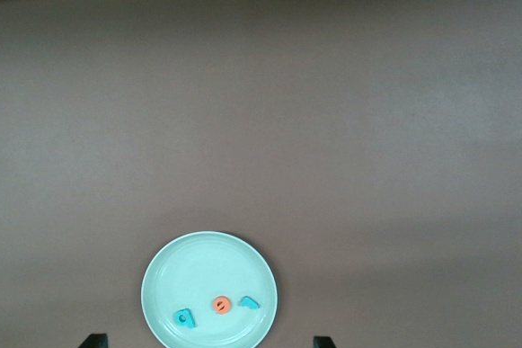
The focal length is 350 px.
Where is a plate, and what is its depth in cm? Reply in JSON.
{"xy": [203, 267], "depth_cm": 51.7}
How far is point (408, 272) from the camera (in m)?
0.508
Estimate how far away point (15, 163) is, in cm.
51.4
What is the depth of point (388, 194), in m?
0.496
